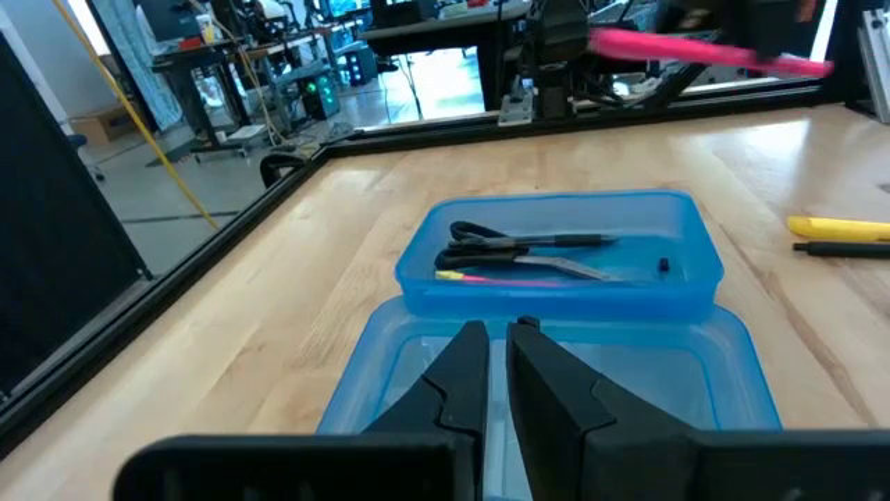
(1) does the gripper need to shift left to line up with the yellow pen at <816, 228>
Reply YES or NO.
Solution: NO.
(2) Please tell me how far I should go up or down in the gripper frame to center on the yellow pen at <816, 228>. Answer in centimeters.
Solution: Down by 4.2 centimeters.
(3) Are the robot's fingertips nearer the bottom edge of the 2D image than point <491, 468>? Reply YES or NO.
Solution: NO.
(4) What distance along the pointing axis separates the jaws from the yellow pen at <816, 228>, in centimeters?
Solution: 23.3 centimeters.
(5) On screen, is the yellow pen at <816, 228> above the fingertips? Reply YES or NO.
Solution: YES.
